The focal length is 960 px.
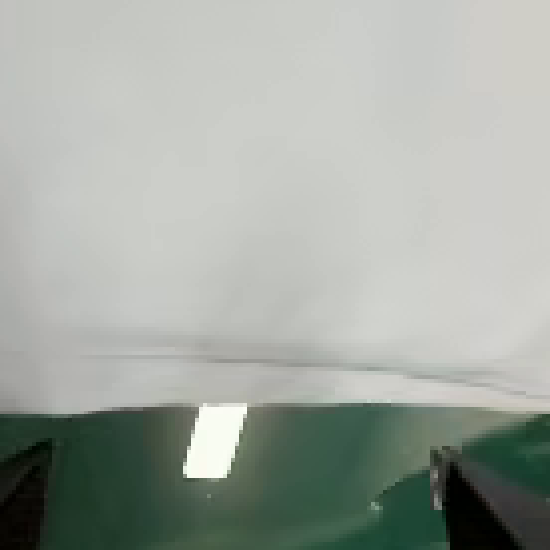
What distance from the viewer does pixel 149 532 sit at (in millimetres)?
207

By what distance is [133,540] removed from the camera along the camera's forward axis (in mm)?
205

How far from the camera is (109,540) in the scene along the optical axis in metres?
0.201

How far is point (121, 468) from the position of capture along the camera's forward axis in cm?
19.8

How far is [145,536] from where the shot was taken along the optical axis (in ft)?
0.678

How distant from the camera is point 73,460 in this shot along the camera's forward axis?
0.189m
